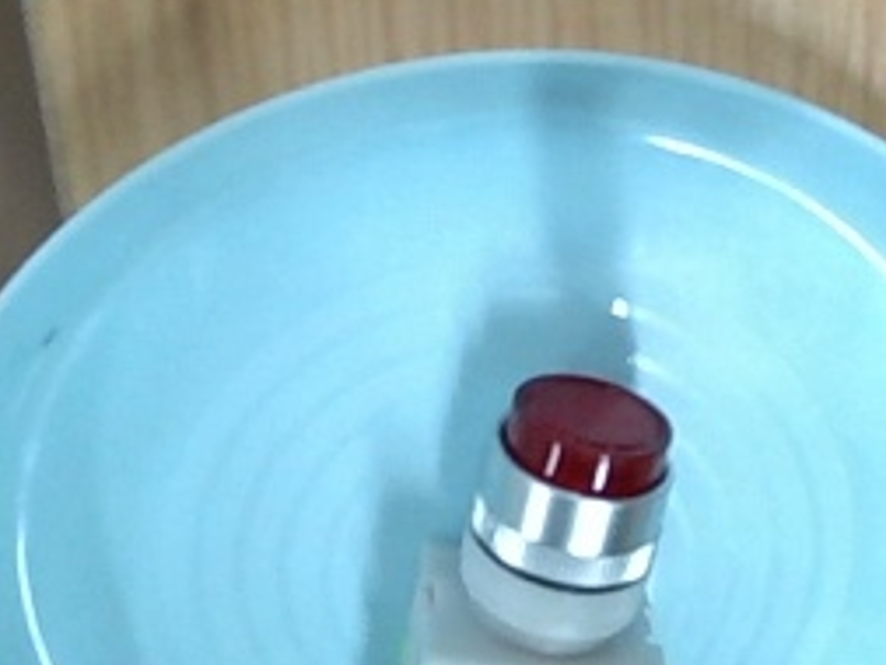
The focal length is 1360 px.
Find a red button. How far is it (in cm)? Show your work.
Position in the image: (576, 432)
Edges: (506, 420), (668, 450)
Apparent size = sqrt((668 - 506)^2 + (450 - 420)^2) = 165 px
Real size: about 2.3 cm
Distance from the camera = focal length * real size / apparent size = 1360 * 2.3 / 165 = 19.0 cm
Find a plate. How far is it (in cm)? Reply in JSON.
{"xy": [204, 439], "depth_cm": 21.2}
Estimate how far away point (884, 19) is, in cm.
19.5
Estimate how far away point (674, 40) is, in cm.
19.5
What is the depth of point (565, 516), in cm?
18.9
